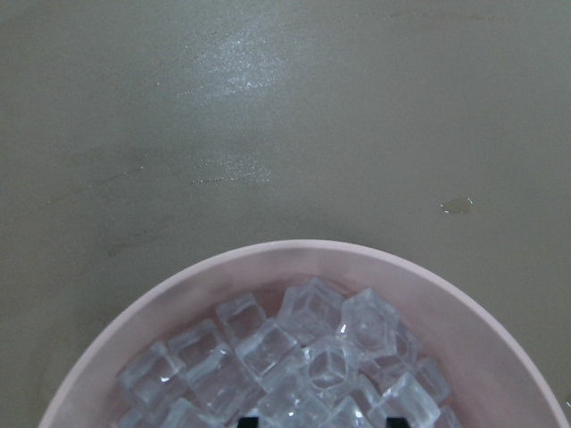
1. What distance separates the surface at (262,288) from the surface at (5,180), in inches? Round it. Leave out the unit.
7
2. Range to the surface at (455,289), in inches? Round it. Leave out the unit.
6
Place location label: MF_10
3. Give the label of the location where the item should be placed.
The item should go to MF_10.
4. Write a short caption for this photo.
Clear cubes piled in a pale pink container on a grey surface.
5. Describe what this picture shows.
A pale pink round container holding many clear cubes sits on a grey surface that has a small wet-looking spot on it.
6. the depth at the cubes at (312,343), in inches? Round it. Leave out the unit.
7
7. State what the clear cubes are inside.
The clear cubes are inside a pale pink round container.
